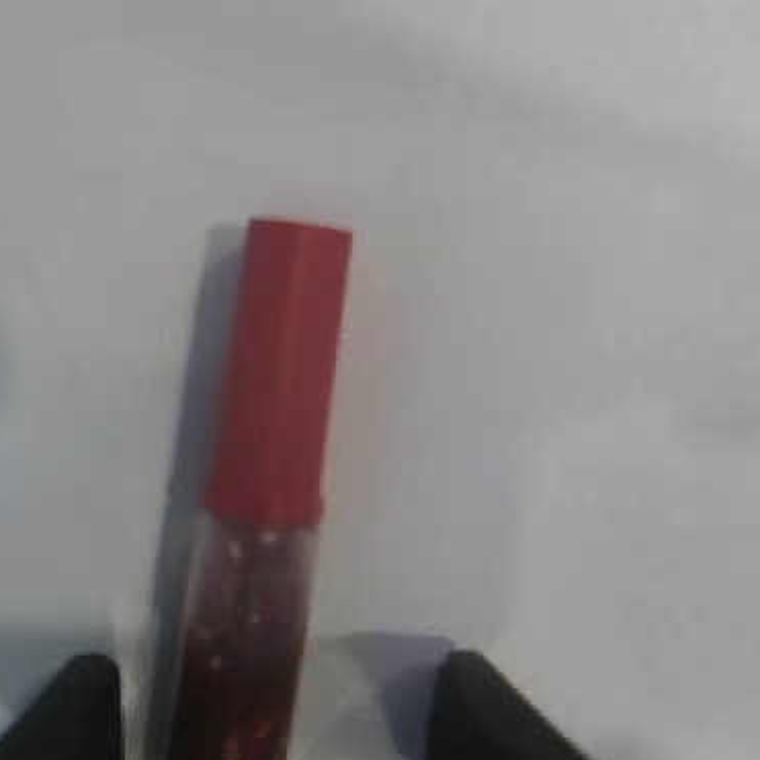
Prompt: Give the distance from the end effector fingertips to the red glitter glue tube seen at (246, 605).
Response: About 1.7 cm straight-line.

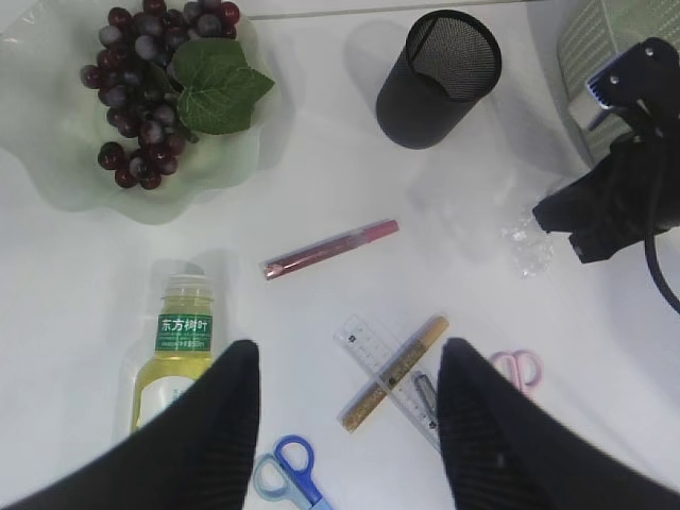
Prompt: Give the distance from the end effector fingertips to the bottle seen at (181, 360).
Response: About 29.5 cm straight-line.

